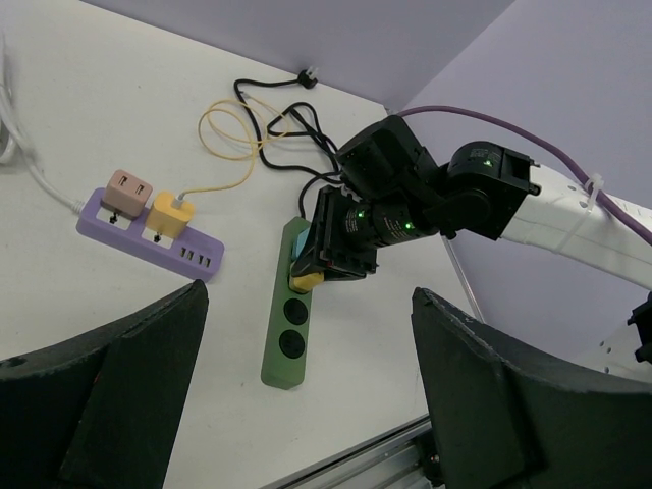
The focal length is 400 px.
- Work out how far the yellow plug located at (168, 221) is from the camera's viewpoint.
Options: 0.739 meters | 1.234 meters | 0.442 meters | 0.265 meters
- 0.442 meters
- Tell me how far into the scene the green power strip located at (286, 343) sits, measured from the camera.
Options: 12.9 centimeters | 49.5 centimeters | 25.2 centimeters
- 49.5 centimeters
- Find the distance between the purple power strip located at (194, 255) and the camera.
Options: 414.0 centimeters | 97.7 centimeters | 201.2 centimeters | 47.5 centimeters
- 47.5 centimeters
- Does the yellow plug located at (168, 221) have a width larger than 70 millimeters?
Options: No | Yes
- No
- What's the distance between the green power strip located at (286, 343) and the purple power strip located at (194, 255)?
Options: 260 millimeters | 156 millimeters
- 156 millimeters
